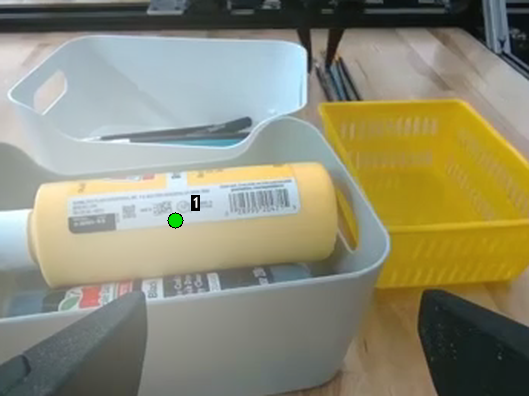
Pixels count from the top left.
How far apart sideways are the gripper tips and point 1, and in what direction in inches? left 1.5 in
